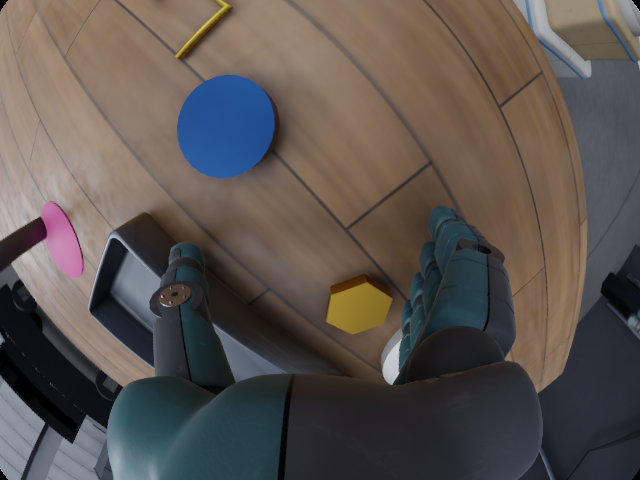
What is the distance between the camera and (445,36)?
4.72 inches

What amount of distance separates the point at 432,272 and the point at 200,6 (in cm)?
26.3

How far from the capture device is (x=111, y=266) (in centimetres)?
17.5

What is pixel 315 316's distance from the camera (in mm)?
232

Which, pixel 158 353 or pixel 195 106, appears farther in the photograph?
pixel 195 106

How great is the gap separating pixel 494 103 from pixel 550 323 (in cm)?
41.7

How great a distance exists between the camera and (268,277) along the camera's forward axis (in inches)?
8.30

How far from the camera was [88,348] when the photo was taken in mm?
302

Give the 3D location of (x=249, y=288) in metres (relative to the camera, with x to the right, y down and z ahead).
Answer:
(-0.067, 0.046, 0.216)

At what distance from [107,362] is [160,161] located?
0.487m

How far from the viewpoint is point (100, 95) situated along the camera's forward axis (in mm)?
127

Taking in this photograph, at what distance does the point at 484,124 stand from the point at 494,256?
14.0cm

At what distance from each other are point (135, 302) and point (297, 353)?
8.19 inches

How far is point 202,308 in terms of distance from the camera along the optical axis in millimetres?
106

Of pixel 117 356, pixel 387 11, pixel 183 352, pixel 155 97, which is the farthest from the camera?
pixel 117 356

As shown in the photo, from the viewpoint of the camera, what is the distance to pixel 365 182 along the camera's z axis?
0.574 feet

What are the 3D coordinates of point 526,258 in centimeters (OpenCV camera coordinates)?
(24.8, 2.2, 20.9)

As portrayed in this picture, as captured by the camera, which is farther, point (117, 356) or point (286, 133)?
point (117, 356)

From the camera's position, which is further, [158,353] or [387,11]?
[387,11]

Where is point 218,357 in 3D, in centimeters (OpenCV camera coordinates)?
(-4.2, 4.8, 8.3)

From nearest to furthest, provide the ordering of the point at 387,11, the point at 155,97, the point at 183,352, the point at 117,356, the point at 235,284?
the point at 183,352
the point at 387,11
the point at 155,97
the point at 235,284
the point at 117,356

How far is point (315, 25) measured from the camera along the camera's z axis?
122mm

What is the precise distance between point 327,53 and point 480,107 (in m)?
0.131
